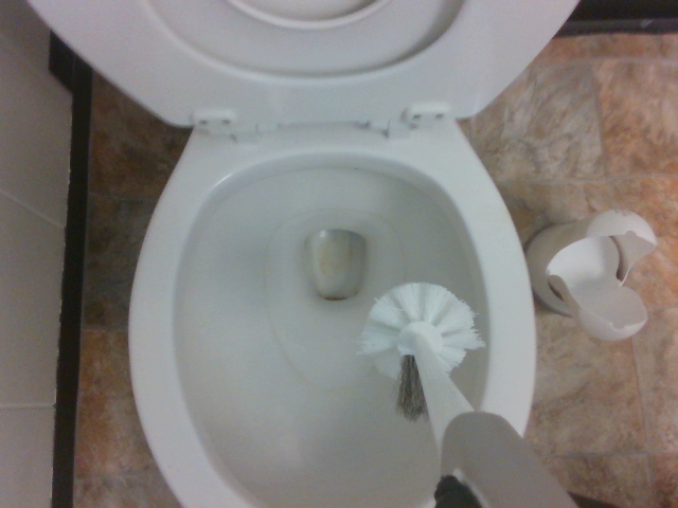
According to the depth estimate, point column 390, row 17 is 460 millimetres from the camera.
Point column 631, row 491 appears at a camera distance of 878 millimetres.
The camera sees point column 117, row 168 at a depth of 985 millimetres.
